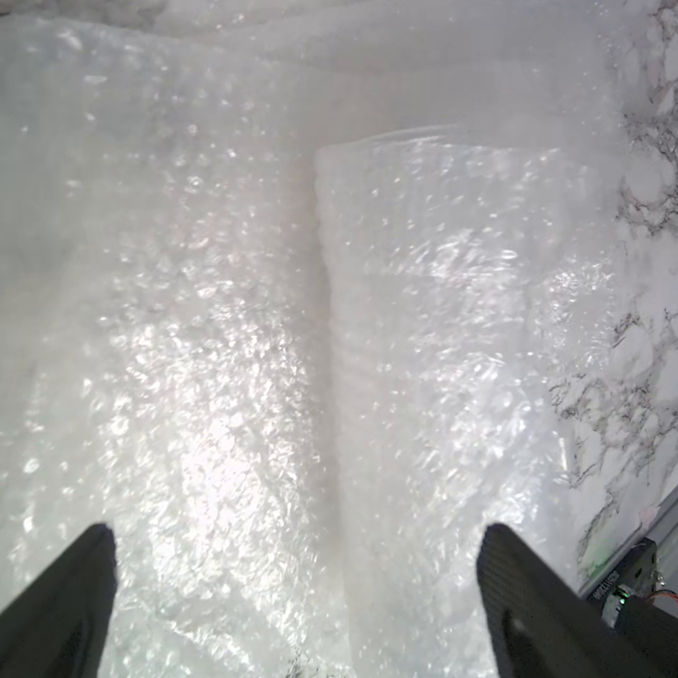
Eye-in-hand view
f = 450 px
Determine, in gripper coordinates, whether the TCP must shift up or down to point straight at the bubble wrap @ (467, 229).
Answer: up
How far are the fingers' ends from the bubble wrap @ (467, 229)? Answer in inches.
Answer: 4.7 inches
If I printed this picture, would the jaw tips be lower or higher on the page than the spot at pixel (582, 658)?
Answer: higher
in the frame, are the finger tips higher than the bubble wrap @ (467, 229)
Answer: no
